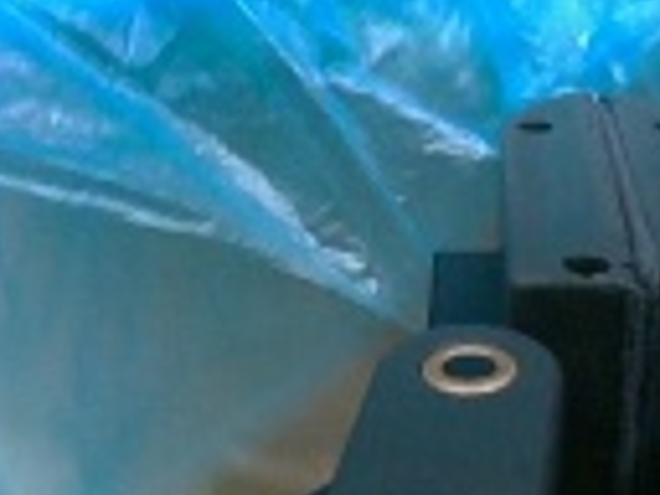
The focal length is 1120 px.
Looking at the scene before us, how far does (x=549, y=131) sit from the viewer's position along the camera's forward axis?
0.114 m

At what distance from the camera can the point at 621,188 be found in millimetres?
94

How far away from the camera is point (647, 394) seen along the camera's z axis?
0.081 metres

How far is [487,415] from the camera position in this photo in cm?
6.9
